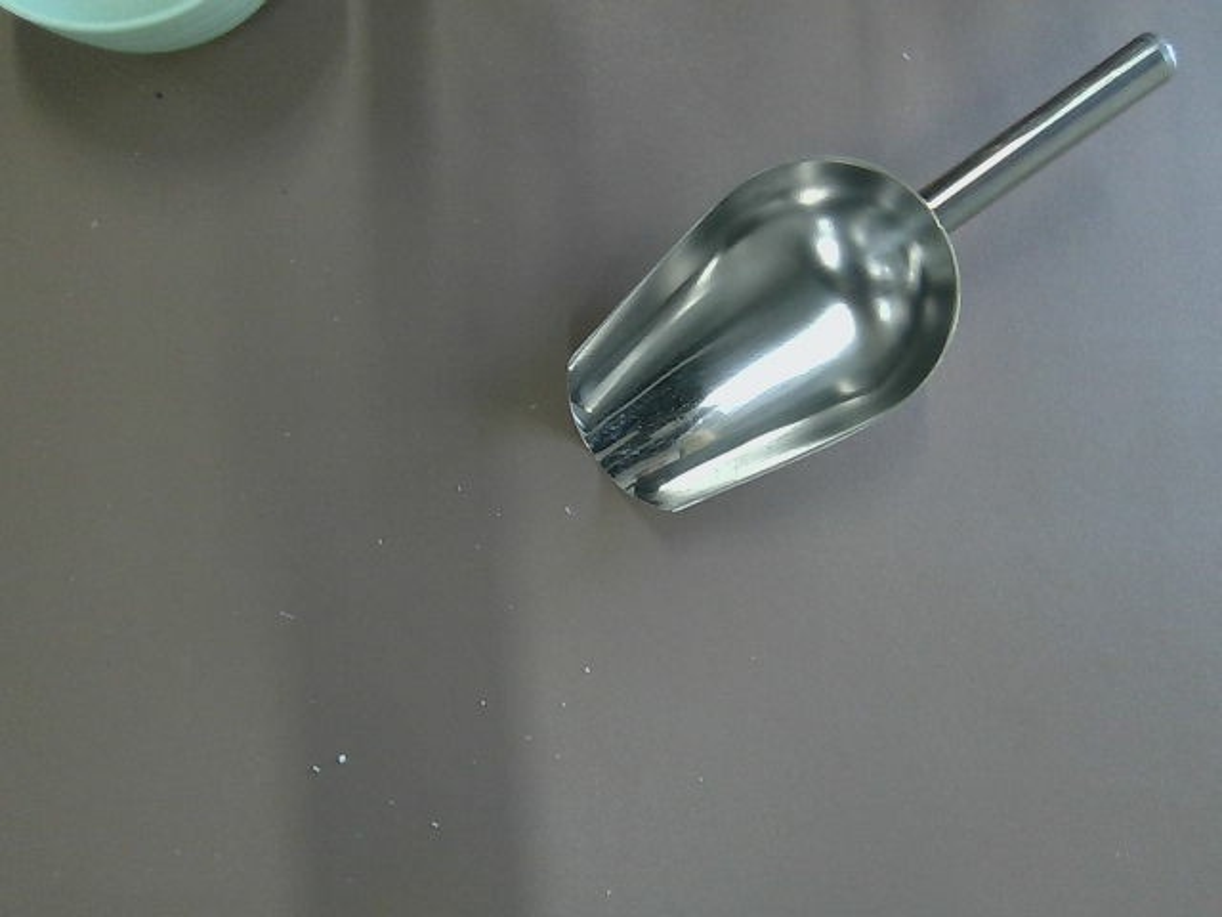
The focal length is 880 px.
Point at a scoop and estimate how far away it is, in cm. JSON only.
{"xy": [764, 337], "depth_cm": 32.5}
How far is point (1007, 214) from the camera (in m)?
0.350
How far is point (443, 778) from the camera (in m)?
0.346
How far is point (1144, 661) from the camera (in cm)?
34.4
